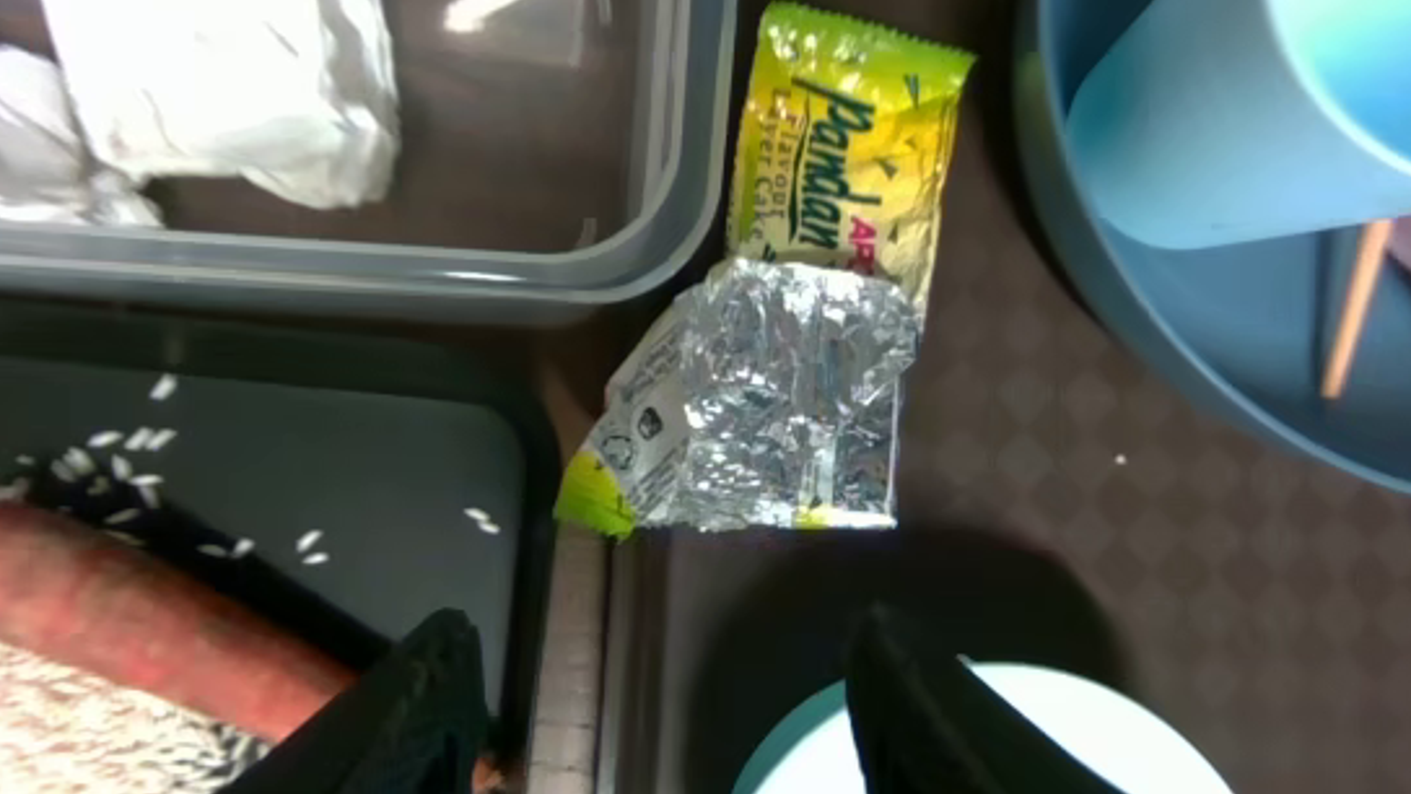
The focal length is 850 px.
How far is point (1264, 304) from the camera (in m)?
0.226
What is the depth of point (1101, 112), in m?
0.202
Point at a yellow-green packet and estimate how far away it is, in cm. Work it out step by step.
Position in the image: (854, 89)
Edges: (823, 265), (869, 25)
Size in the image = √((869 - 823)² + (265 - 25)²) = 244 px
Physical size ≈ 6.0 cm
Depth = focal length · physical size / size in the image = 850 · 6.0 / 244 = 20.9 cm
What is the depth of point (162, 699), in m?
0.191
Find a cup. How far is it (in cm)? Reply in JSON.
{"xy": [1277, 115], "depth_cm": 14.8}
